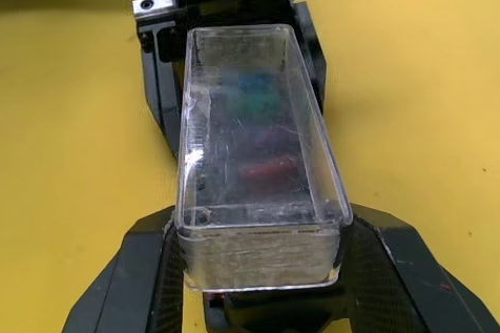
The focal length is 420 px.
Quick check: width of the small fuses at column 253, row 131 in centimeters? Roughly is fine.
Answer: 4 cm wide.
Please report the distance between the lens and the small fuses at column 253, row 131. Answer in centimeters. Roughly is fine.
Answer: Somewhere near 11 cm.
